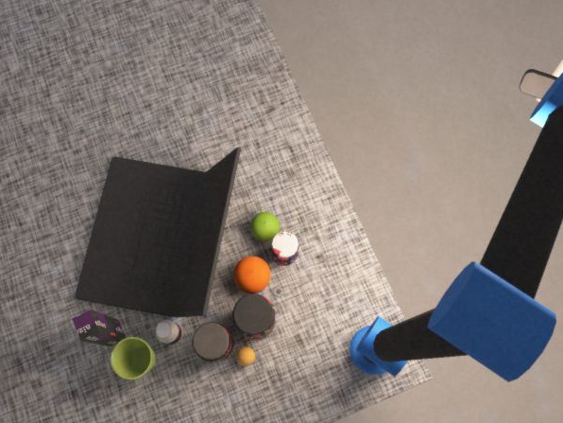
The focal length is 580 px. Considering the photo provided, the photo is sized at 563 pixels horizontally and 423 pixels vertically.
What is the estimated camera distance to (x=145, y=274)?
1284 mm

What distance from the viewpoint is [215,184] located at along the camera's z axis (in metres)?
1.241

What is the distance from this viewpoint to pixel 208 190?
128.4cm

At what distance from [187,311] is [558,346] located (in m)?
1.319

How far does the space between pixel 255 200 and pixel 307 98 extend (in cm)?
87.6

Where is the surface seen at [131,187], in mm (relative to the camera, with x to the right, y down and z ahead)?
(-345, -54, 1341)

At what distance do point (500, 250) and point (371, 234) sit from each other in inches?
55.41

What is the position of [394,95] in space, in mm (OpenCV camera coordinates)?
(409, -421, 2126)

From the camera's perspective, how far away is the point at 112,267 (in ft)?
4.229

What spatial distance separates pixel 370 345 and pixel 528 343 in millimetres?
579

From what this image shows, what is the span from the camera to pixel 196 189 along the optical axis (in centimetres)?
134.0

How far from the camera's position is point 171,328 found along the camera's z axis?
1.172m

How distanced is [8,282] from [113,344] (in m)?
0.282

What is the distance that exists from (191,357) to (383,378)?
0.416 m

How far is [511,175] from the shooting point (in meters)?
2.043

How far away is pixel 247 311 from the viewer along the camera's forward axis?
1.146 metres

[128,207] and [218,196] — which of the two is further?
[128,207]

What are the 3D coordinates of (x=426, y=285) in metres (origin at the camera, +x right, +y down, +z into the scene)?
(0.482, 0.245, 1.934)

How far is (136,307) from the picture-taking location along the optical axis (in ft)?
4.150
